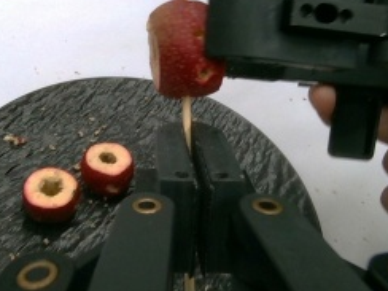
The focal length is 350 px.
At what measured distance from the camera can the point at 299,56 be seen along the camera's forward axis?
9.6cm

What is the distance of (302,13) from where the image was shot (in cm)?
9.1

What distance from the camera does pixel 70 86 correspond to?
235 mm

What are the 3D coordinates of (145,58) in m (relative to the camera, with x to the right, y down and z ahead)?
(-0.047, -0.084, 0.323)

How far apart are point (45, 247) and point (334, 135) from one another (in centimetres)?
14.3

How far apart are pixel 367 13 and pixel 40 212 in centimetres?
15.4

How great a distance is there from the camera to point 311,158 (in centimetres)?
28.0

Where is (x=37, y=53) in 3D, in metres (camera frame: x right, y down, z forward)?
(-0.139, -0.082, 0.288)

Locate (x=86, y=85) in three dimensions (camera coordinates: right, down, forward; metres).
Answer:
(-0.078, -0.044, 0.242)

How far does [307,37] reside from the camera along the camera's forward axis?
9.5cm

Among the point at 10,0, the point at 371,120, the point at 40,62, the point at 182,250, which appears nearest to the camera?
the point at 182,250

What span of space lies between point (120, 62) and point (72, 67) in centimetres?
4.4

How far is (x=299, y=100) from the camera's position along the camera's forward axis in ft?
1.094

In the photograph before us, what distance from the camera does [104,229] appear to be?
18.2 centimetres

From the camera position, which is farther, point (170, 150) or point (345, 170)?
point (345, 170)

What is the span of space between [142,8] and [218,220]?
1.209 feet

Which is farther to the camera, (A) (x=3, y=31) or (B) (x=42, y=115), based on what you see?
(A) (x=3, y=31)

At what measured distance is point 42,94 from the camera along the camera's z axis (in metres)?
0.223

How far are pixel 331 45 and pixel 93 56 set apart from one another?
9.84 inches

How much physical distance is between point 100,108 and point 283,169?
129 millimetres

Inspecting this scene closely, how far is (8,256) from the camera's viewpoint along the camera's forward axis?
0.508 ft

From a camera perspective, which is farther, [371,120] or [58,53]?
[58,53]

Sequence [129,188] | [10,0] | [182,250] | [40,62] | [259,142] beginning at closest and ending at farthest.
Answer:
1. [182,250]
2. [129,188]
3. [259,142]
4. [40,62]
5. [10,0]
